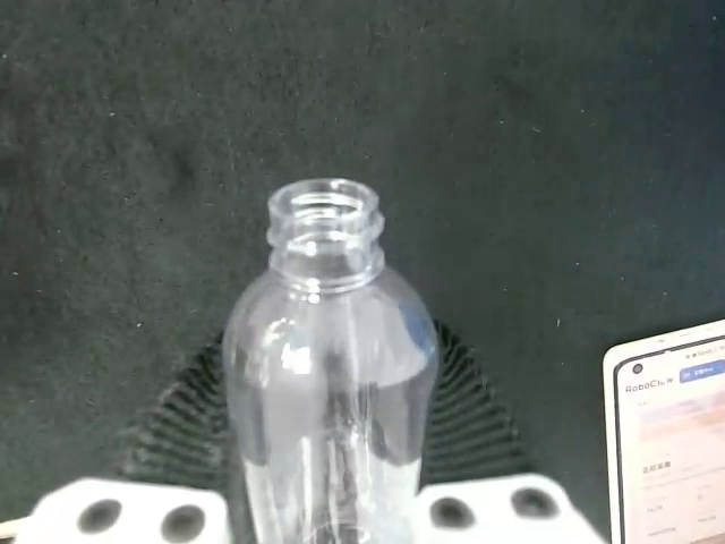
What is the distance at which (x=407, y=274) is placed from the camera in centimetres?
22.7

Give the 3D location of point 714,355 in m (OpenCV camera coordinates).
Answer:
(0.182, 0.045, 0.260)

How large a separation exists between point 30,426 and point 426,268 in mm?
182

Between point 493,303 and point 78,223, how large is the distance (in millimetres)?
178

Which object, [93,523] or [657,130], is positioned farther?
[657,130]

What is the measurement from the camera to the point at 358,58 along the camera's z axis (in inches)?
7.89

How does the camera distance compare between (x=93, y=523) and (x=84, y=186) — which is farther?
(x=84, y=186)

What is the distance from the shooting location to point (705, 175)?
239 mm

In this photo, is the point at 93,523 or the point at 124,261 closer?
the point at 93,523

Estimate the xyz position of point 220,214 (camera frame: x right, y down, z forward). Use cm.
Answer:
(-5.4, -2.1, 20.7)

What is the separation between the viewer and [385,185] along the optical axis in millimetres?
216

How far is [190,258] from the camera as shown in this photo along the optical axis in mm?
210

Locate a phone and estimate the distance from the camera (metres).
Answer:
[668, 431], 0.268 metres

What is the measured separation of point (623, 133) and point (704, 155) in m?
0.04

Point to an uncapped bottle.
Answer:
[326, 273]

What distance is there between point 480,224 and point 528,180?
0.03 m

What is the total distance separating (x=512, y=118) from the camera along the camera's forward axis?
0.22 meters

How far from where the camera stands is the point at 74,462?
224mm

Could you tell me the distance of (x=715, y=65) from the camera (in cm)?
22.6
